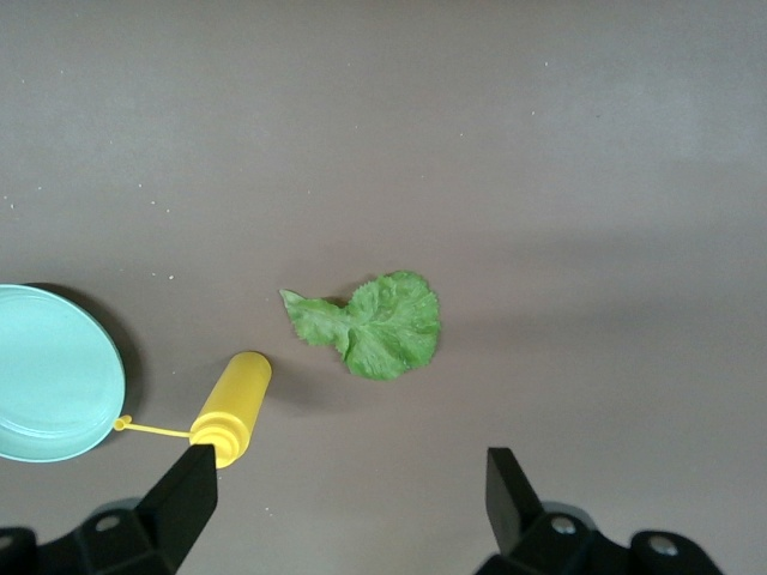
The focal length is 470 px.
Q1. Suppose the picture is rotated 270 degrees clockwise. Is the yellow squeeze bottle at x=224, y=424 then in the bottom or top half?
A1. bottom

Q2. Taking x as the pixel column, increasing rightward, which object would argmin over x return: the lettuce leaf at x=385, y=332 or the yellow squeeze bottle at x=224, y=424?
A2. the yellow squeeze bottle

